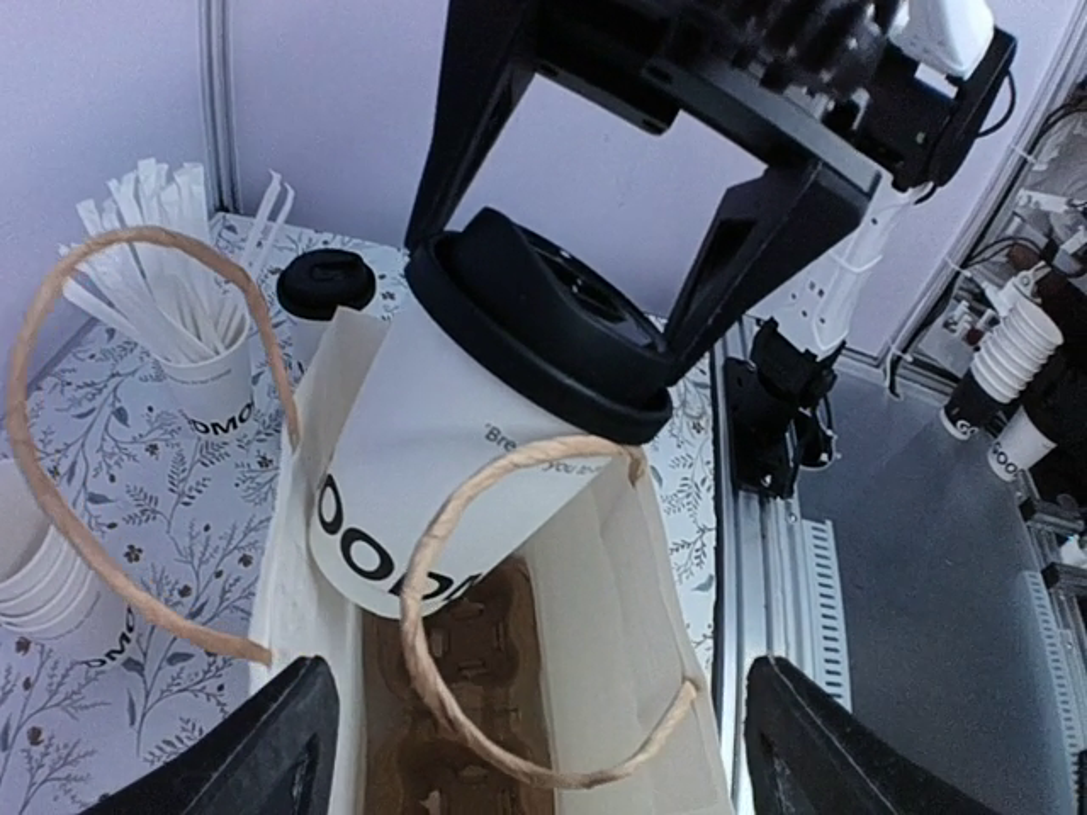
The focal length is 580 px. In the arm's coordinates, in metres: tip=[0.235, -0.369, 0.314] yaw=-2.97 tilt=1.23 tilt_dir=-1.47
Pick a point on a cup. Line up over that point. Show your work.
Cup: at (440, 459)
Where the gripper would land: (444, 808)
Offset right in the image ~ -0.023 m
Offset up in the image ~ 0.064 m
Image right, in the arm's axes = (cos(yaw), sin(yaw)) = (cos(-2.97), sin(-2.97)) = (-0.985, -0.171)
Image up, in the arm's axes = (-sin(yaw), cos(yaw)) = (0.171, -0.985)
Move = offset right * image right + offset up * image up = -0.023 * (-0.985, -0.171) + 0.064 * (0.171, -0.985) = (0.034, -0.059) m
Target = tip + move = (0.235, -0.369) + (0.034, -0.059) = (0.269, -0.428) m
Length of the move = sqrt(0.034**2 + (-0.059)**2) = 0.068 m
Lined up before moving (within 0.02 m)? 0.068 >= 0.02, so no
